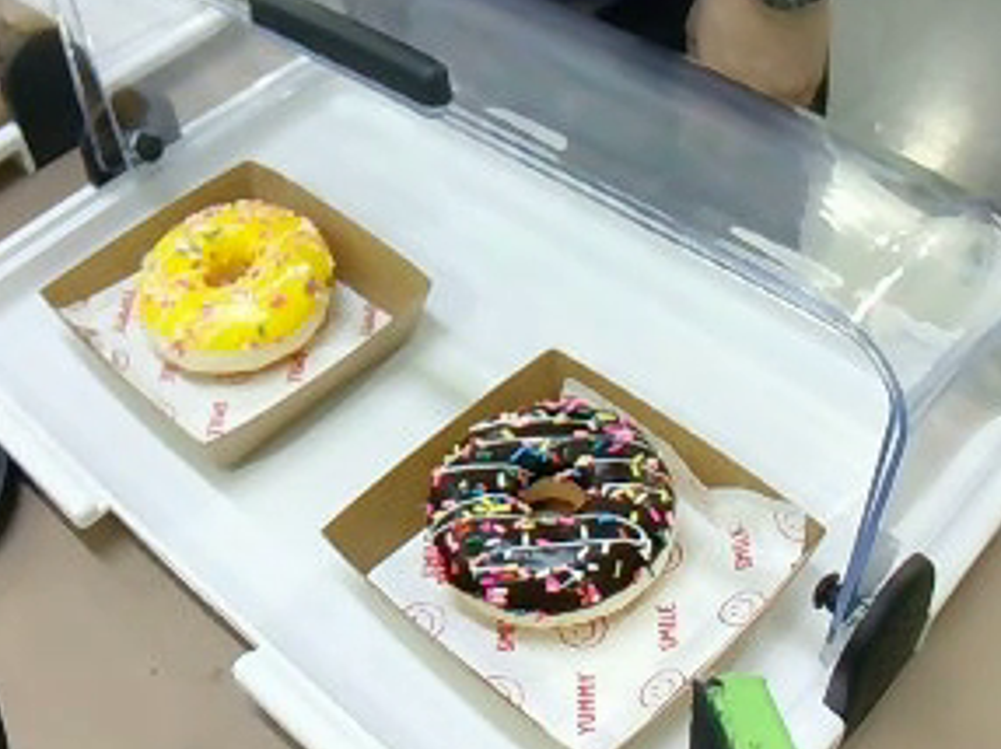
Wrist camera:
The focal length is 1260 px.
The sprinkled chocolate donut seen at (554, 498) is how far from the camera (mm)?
461 millimeters
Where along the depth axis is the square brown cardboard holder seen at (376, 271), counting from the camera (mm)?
582 millimeters
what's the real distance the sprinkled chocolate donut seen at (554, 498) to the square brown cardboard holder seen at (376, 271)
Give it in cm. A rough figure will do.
17 centimeters
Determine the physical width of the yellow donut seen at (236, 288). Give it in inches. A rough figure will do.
4 inches
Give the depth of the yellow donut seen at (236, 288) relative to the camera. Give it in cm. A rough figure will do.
56 centimeters
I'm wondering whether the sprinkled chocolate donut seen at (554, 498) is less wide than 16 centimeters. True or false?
true
